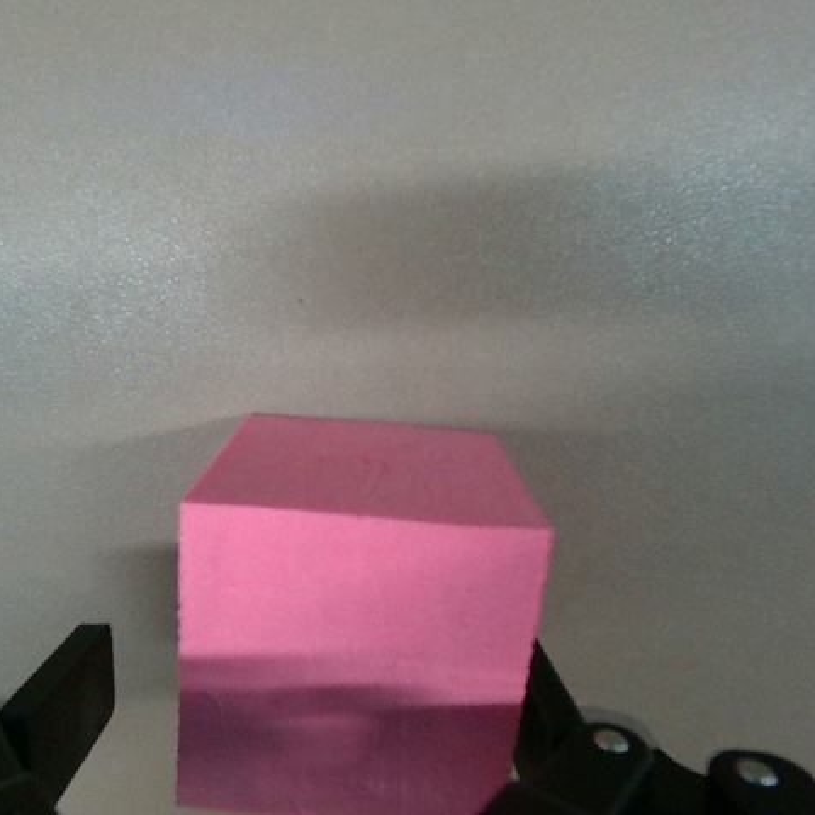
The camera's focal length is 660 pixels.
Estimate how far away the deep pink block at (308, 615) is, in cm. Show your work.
True size: about 5.9 cm
Endpoints: (178, 614), (538, 617)
Size in the image = sqrt((538 - 178)^2 + (617 - 614)^2) = 360 px
Distance = focal length * true size / size in the image = 660 * 5.9 / 360 = 10.8 cm
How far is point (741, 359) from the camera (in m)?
0.155
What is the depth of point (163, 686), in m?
0.180
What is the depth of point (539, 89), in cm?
14.3
